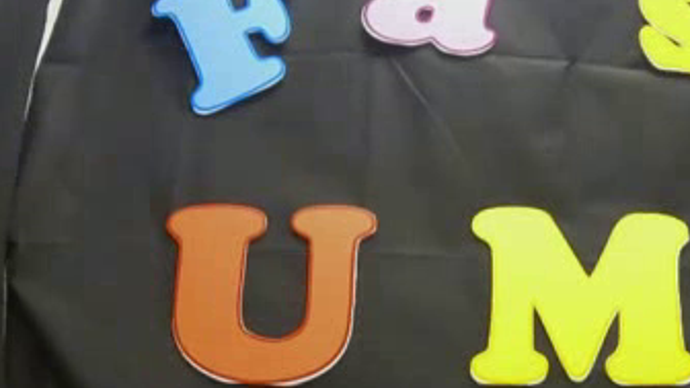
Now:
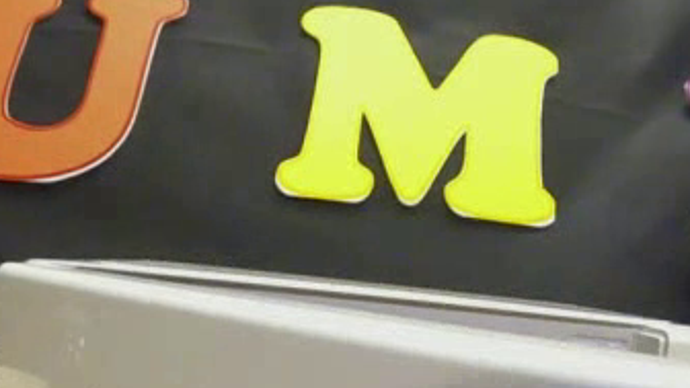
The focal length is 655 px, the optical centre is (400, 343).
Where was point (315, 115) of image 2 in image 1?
[495, 313]
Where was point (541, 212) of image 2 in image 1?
[685, 371]
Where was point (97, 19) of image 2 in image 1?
[302, 238]
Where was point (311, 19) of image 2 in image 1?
[479, 223]
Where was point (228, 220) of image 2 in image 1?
out of view
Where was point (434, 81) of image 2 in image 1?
[587, 267]
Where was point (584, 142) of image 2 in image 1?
out of view
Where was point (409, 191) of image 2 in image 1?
[577, 369]
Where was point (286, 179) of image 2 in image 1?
[479, 371]
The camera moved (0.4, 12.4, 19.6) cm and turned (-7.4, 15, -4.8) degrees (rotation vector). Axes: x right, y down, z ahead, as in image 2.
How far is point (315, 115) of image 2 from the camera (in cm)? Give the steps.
In image 1: (495, 313)
Lens distortion: too large to triangulate
Depth ≈ 69.4 cm
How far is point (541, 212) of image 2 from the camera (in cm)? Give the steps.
In image 1: (685, 371)
Lens distortion: too large to triangulate
Depth ≈ 76.0 cm
